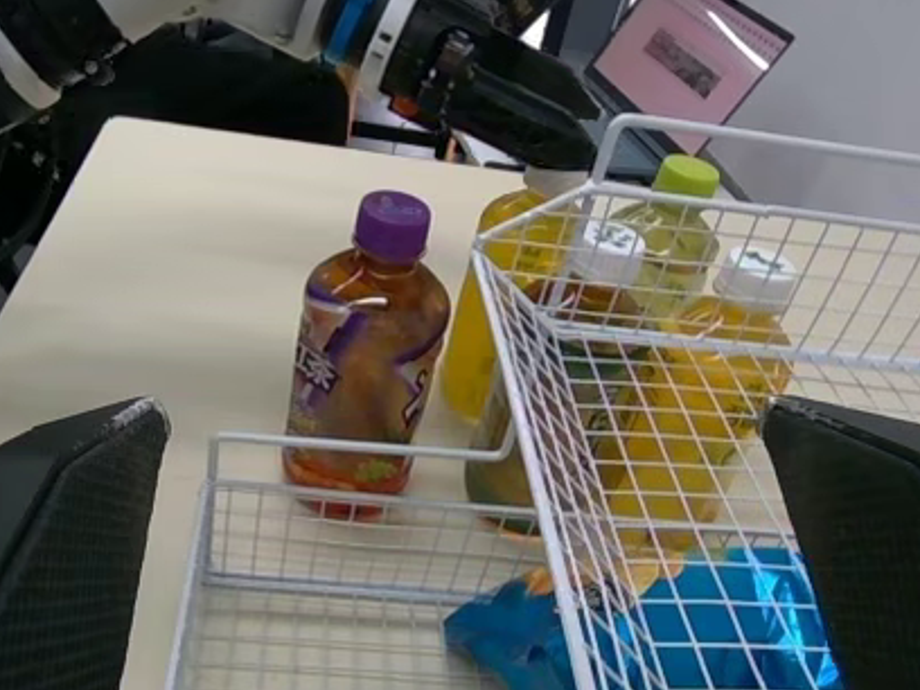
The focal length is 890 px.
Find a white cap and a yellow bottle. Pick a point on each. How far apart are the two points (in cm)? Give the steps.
White cap: pixel (756, 280), depth ≈ 35.6 cm
Yellow bottle: pixel (531, 258), depth ≈ 35.5 cm
Gap across the image ≈ 9.2 cm
Depth gap = 35.6 - 35.5 = 0.1 cm
Straight-line distance = √(gap across the image² + depth gap²) = √(9.2² + 0.1²) = 9.2 cm
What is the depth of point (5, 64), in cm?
37.0
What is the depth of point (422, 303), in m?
0.359
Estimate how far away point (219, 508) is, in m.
0.404
